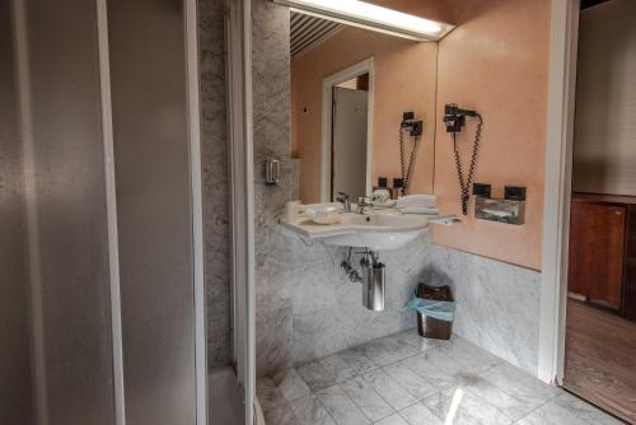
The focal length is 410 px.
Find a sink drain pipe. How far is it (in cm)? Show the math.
Position in the image: (368, 279)
Edge pixels: (351, 248), (380, 311)
Apparent size = √((380 - 351)² + (311 - 248)²) = 69 px
Physical size ≈ 30.2 cm
Distance = focal length · physical size / apparent size = 410 · 30.2 / 69 = 179.4 cm
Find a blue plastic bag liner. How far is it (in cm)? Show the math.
Position in the image: (433, 308)
Edge pixels: (406, 304), (454, 313)
Apparent size = √((454 - 406)² + (313 - 304)²) = 49 px
Physical size ≈ 24.7 cm
Distance = focal length · physical size / apparent size = 410 · 24.7 / 49 = 206.7 cm
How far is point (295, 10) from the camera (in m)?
1.650
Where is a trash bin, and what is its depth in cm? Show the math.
Position in the image: (434, 311)
Edge pixels: (429, 285), (439, 339)
Apparent size = √((439 - 429)² + (339 - 285)²) = 55 px
Physical size ≈ 27.4 cm
Distance = focal length · physical size / apparent size = 410 · 27.4 / 55 = 204.3 cm
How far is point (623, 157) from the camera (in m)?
2.496
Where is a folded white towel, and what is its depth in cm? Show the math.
Position in the image: (416, 201)
Edge pixels: (397, 202), (434, 200)
Apparent size = √((434 - 397)² + (202 - 200)²) = 37 px
Physical size ≈ 17.2 cm
Distance = focal length · physical size / apparent size = 410 · 17.2 / 37 = 190.6 cm
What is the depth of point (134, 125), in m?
0.845
